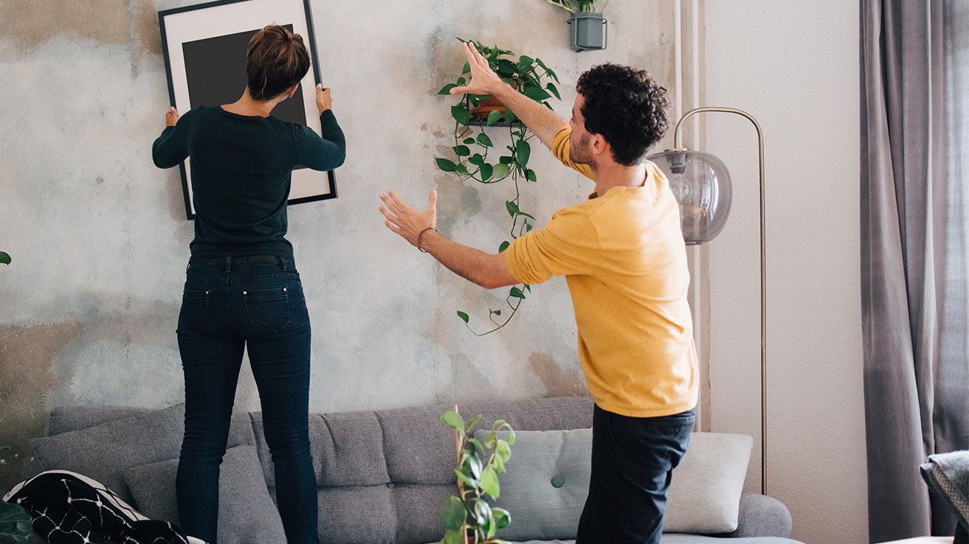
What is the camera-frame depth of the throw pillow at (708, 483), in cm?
285.2
